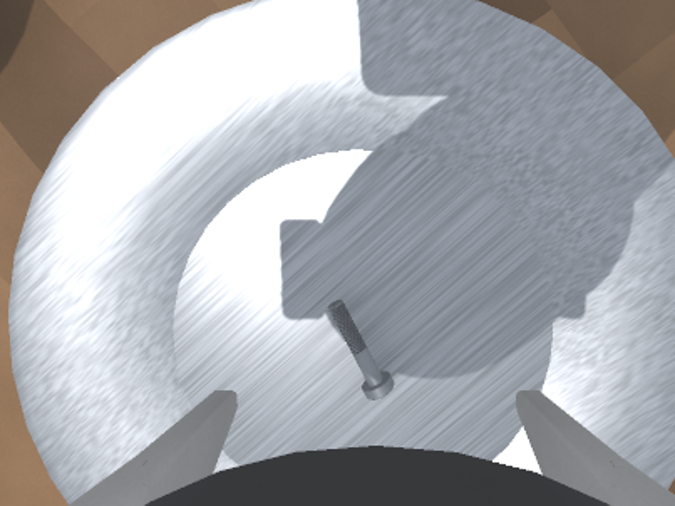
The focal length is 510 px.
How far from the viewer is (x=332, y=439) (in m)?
0.20

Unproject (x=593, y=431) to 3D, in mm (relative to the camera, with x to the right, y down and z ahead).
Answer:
(94, 64, 188)

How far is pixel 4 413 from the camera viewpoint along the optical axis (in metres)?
0.21

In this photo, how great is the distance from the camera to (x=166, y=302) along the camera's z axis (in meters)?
0.19

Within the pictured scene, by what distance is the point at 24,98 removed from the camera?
17.9 centimetres

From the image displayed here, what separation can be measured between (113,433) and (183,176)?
0.320ft

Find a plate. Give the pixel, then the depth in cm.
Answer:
[374, 205], 17.8 cm

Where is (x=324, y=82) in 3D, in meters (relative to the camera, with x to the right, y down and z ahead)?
(-0.004, -0.056, 0.161)

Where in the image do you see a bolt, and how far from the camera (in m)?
[360,351], 0.183 m

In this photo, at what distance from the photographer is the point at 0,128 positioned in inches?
7.16

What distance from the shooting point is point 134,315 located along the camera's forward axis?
188 mm

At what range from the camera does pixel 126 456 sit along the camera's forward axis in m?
0.20

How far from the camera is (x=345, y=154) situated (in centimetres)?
17.4
